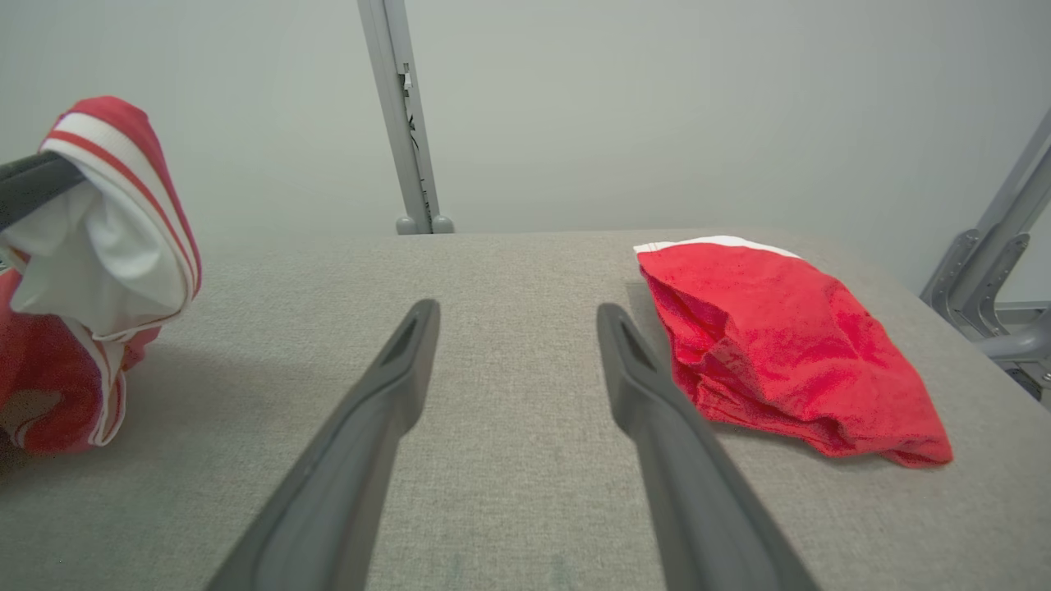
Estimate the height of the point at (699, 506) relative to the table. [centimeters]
Its height is 14.5cm.
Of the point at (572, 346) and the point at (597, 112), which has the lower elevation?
It's the point at (572, 346).
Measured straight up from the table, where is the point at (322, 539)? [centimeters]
It's 15.1cm up.
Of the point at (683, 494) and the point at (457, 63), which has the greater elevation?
It's the point at (683, 494).
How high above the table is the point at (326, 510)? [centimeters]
It's 15.1cm up.
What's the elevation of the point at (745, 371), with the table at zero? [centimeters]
Its height is 4.9cm.
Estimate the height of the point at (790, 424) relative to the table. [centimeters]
Its height is 1.6cm.
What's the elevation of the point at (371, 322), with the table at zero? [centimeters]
It's 0.0cm up.
